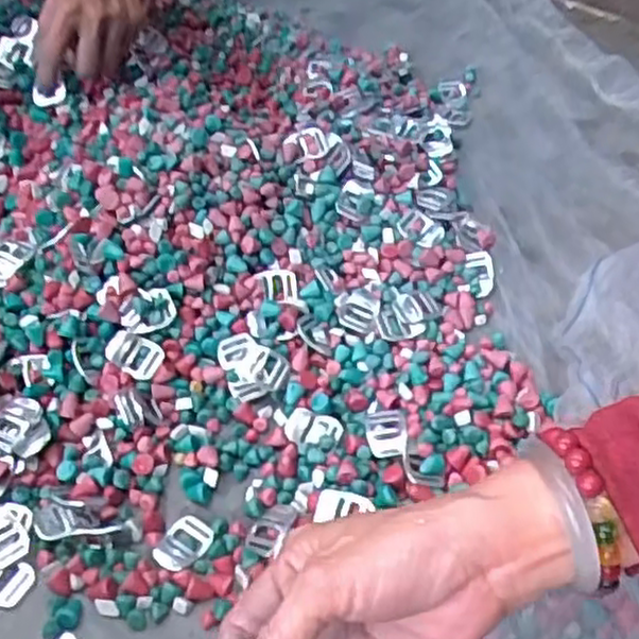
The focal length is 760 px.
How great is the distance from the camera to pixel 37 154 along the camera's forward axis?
0.656 m

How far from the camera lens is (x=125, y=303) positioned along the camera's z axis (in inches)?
22.28

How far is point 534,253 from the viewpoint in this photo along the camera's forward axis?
0.666 metres

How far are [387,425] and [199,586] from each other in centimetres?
16.8

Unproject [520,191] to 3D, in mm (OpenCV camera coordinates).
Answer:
(188, -119, 714)

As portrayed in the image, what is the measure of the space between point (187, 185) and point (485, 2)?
1.562 feet

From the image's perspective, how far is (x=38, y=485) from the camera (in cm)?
51.6

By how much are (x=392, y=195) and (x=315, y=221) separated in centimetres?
7.6

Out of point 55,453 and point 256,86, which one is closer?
point 55,453

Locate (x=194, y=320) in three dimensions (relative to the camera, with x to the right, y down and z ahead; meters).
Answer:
(-0.096, 0.001, 0.589)

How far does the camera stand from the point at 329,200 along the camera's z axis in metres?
0.665

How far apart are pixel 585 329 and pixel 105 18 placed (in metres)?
0.458

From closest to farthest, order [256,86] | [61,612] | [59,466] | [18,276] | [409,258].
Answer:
[61,612] < [59,466] < [18,276] < [409,258] < [256,86]

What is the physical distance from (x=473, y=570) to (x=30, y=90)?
0.597 meters

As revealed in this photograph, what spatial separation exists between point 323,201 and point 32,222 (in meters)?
0.237

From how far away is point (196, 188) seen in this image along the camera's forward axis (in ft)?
2.001

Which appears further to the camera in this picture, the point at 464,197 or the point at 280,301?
the point at 464,197

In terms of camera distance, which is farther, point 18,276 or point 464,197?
point 464,197

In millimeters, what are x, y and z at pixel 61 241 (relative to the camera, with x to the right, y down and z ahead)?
(-201, -61, 600)

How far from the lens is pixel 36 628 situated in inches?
18.20

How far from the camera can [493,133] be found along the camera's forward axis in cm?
78.5

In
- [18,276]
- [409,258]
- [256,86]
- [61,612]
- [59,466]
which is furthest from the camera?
[256,86]

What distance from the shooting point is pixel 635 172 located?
74.7 centimetres
